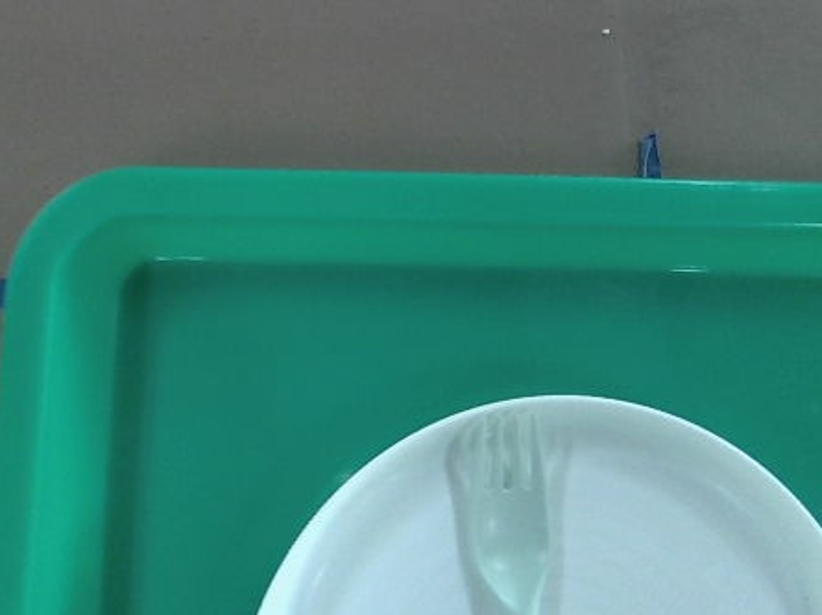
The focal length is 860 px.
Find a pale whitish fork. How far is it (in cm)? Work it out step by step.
Location: (497, 464)
Opposite edges: (468, 563), (549, 558)
Span in pixels = √((549 − 468)² + (563 − 558)²) = 81 px
Real span ≈ 2.5 cm
Distance from the camera = focal length × real span ÷ span in pixels = 860 × 2.5 ÷ 81 = 26.5 cm
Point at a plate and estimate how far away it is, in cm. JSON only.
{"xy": [699, 590], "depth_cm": 26.1}
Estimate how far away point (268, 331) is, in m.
0.275
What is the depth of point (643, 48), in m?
0.289
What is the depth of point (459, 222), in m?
0.247
